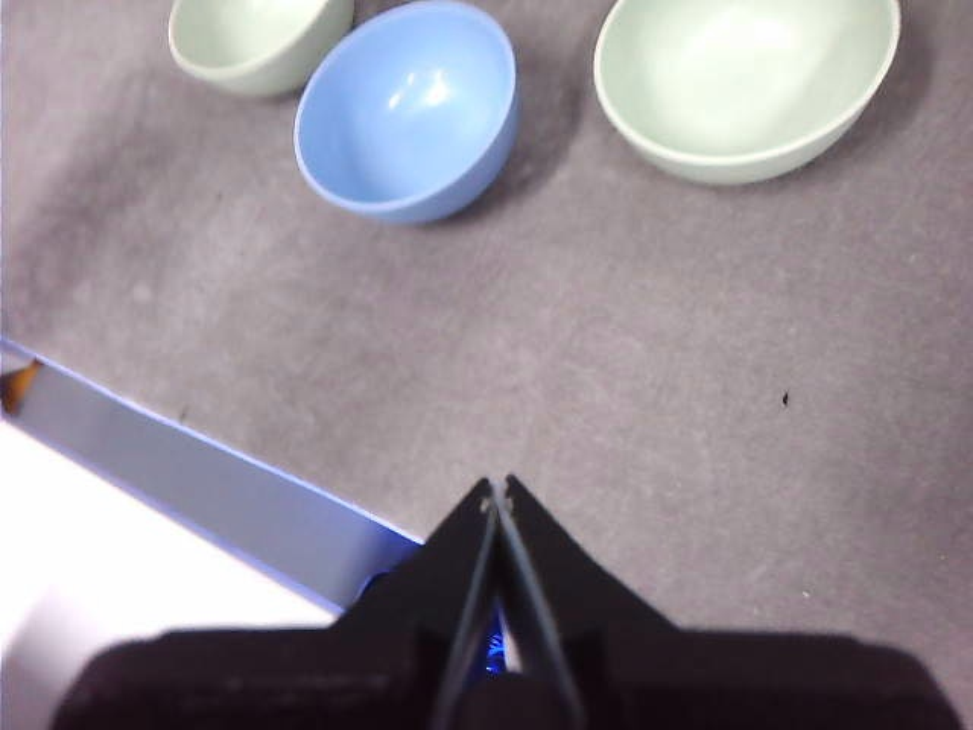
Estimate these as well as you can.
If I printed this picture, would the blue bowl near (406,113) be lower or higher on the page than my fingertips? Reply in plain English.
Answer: The blue bowl near (406,113) is higher in the picture.
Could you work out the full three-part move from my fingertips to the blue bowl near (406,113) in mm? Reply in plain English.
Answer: From the current fingertip position, the blue bowl near (406,113) is reached by moving 58 mm left, 62 mm up and 357 mm forward.
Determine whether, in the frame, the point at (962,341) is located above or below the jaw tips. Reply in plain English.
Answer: The point at (962,341) appears above the jaw tips in the frame.
